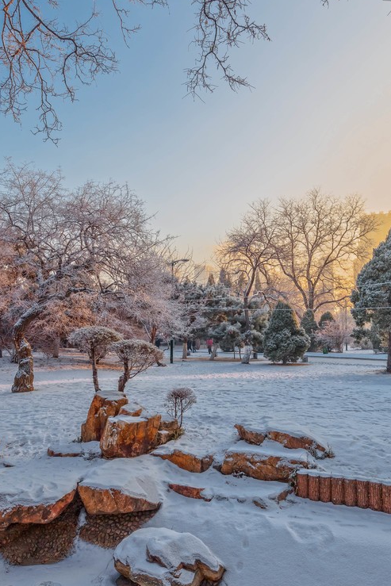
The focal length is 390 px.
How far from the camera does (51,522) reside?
371cm

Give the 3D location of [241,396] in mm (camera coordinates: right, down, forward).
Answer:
(1016, 2323, 8556)

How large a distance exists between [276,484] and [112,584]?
6.31 ft

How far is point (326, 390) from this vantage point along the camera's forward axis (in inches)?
372

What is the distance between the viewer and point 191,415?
6530mm

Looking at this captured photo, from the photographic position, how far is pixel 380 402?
7.75 meters

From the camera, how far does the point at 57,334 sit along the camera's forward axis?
53.8 feet

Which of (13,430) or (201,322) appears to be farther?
(201,322)

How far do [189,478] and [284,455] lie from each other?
1.11 meters

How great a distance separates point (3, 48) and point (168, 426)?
4408mm

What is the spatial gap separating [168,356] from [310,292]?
38.9 ft

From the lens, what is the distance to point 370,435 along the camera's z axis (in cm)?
516

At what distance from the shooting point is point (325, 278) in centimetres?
3012

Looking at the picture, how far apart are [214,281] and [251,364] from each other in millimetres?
16320

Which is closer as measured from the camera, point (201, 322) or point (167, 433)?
point (167, 433)

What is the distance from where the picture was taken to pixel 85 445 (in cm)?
490

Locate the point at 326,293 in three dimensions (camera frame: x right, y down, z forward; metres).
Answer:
(9.53, 0.23, 29.01)

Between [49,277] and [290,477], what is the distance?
346 inches

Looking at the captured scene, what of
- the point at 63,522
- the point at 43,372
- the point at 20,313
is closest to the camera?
the point at 63,522

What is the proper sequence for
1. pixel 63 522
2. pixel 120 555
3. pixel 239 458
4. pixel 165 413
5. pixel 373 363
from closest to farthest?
pixel 120 555 < pixel 63 522 < pixel 239 458 < pixel 165 413 < pixel 373 363

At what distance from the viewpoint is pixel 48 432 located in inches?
230

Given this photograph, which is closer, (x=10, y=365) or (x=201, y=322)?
(x=10, y=365)

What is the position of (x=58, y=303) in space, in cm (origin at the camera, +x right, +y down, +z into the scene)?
(-371, 33, 1055)
